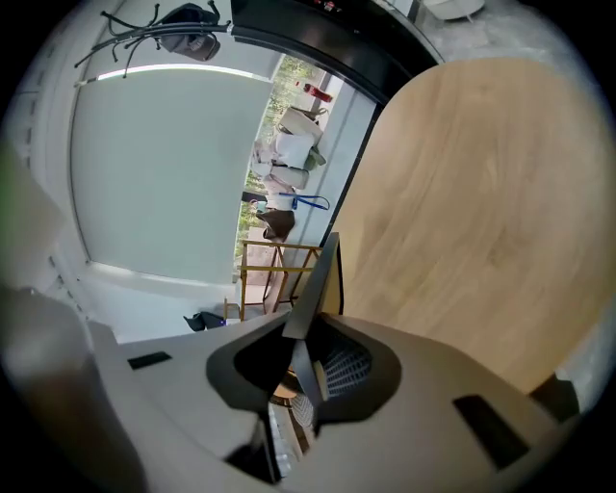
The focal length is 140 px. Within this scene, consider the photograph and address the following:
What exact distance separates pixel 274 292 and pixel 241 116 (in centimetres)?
120.2

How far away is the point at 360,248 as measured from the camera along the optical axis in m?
0.31

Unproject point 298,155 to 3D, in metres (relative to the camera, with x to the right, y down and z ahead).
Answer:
(-0.051, -0.480, 0.715)

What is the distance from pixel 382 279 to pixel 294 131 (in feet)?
2.76

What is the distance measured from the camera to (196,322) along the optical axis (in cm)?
103.2

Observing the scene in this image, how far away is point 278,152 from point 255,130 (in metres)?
0.27

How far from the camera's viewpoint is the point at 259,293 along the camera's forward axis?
1274 mm

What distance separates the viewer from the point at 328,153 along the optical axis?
797mm

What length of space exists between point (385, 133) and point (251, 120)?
89.1 centimetres

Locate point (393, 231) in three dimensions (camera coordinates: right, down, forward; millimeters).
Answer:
(155, -23, 243)

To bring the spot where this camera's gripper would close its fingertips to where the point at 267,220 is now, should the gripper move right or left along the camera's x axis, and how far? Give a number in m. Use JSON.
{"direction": "left", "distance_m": 0.257}

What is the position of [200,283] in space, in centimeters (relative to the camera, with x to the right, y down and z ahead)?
(-107.1, 39.1, 123.2)

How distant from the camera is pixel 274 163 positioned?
29.82 inches

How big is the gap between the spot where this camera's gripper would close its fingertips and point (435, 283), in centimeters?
19.5

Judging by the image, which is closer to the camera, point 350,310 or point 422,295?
point 422,295

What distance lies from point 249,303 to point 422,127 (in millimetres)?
1508

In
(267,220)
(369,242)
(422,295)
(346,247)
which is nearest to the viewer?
(422,295)

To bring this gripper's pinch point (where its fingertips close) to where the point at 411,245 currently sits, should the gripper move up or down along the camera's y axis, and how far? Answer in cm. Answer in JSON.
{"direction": "up", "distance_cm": 5.2}

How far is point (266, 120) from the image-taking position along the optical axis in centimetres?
77.7

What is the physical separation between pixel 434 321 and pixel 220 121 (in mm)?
1256

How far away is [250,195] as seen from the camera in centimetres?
101.4

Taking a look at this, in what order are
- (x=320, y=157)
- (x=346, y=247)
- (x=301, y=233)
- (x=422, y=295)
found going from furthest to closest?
(x=301, y=233) → (x=320, y=157) → (x=346, y=247) → (x=422, y=295)

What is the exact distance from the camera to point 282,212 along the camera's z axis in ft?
3.08

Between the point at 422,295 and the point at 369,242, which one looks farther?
the point at 369,242

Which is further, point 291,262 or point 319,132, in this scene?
point 291,262

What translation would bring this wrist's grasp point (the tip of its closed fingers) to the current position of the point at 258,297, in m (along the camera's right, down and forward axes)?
(-0.454, 0.435, 1.157)

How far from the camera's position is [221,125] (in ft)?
2.26
